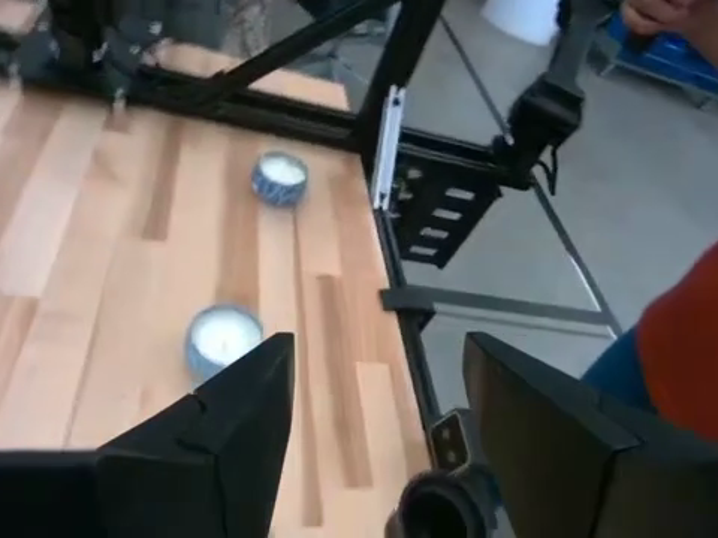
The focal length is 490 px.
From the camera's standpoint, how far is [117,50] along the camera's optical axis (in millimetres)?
590

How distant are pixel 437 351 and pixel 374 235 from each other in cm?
116.7

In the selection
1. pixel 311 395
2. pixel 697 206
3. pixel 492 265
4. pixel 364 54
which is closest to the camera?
pixel 311 395

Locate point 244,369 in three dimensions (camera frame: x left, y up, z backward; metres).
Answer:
(0.020, -0.018, -0.084)

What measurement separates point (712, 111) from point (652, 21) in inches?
220.60

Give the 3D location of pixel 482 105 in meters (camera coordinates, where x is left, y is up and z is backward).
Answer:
(-0.786, 1.050, -3.144)

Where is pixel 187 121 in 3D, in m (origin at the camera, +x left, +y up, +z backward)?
(0.224, 0.192, -0.622)

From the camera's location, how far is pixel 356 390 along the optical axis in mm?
442

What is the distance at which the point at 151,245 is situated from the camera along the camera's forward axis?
0.47m

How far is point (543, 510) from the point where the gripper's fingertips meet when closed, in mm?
45

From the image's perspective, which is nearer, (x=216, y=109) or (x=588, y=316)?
(x=216, y=109)

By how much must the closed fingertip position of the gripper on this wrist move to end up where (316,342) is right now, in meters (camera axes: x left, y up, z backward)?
(0.047, -0.051, -0.353)

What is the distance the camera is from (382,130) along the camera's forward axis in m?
0.64

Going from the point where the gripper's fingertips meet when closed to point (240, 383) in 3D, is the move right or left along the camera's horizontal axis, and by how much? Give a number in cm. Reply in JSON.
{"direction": "left", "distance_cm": 2.5}

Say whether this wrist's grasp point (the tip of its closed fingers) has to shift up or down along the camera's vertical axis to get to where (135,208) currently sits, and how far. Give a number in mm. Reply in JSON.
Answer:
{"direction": "up", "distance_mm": 83}

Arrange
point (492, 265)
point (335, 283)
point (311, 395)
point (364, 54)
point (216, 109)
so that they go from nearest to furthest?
1. point (311, 395)
2. point (335, 283)
3. point (216, 109)
4. point (492, 265)
5. point (364, 54)

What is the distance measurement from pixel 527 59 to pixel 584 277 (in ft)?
8.49

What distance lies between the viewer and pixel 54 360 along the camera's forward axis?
0.36 metres

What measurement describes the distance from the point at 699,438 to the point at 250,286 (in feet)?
1.45

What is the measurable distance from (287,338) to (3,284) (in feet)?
1.30

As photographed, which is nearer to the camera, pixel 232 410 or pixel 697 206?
pixel 232 410

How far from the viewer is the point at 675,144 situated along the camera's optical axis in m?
4.00

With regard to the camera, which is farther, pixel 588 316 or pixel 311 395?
pixel 588 316

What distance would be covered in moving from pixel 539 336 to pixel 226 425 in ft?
6.67

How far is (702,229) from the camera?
313.9cm

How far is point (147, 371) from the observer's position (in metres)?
0.38

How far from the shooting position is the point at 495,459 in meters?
0.09
